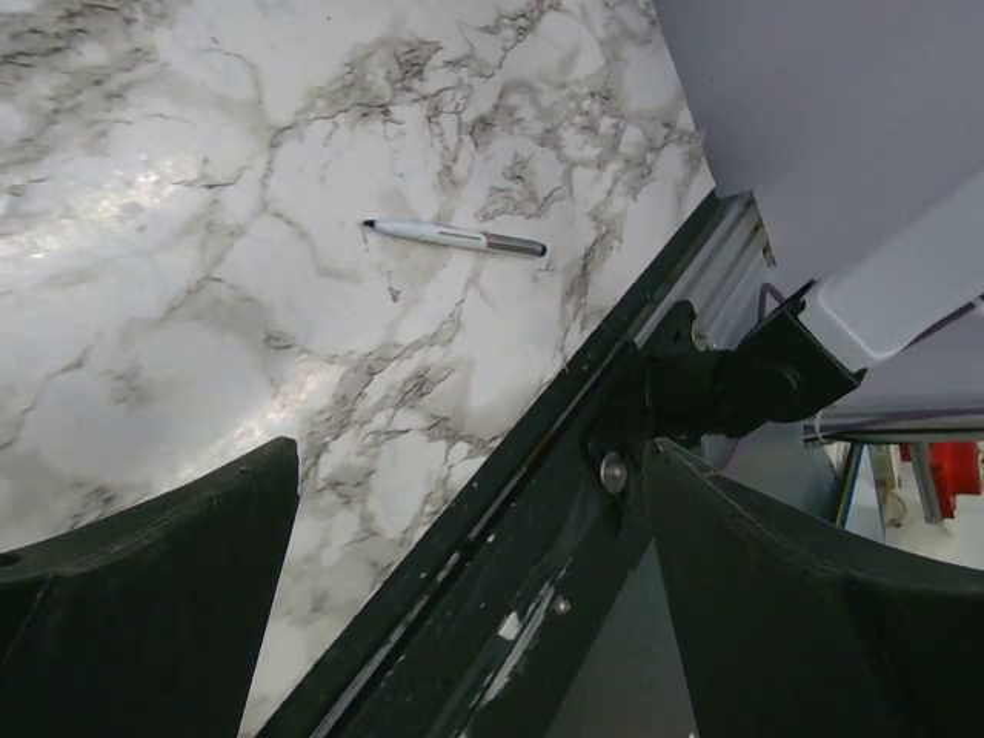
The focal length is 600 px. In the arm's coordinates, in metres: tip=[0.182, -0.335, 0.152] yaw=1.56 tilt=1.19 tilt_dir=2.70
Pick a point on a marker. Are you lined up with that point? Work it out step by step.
Marker: at (402, 229)
Spot straight below the gripper: (235, 455)
Gap right in the image ≈ 0.075 m
Gap up in the image ≈ 0.114 m
Image right, in the arm's axes = (cos(yaw), sin(yaw)) = (cos(1.56), sin(1.56)) = (0.011, 1.000)
Image up, in the arm's axes = (-sin(yaw), cos(yaw)) = (-1.000, 0.011)
Move = gap right × image right + gap up × image up = 0.075 × (0.011, 1.000) + 0.114 × (-1.000, 0.011) = (-0.113, 0.076) m
Goal = tip + move = (0.182, -0.335) + (-0.113, 0.076) = (0.069, -0.259) m
Distance to move = √((-0.113)² + 0.076²) = 0.136 m
Lined up (within 0.02 m)? 0.136 ≥ 0.02, so no
